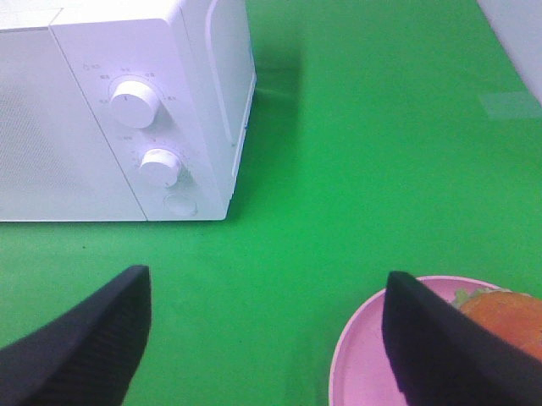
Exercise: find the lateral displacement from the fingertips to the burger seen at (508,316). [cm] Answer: It's 15.4 cm to the right.
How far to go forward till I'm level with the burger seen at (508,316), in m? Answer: About 0.122 m.
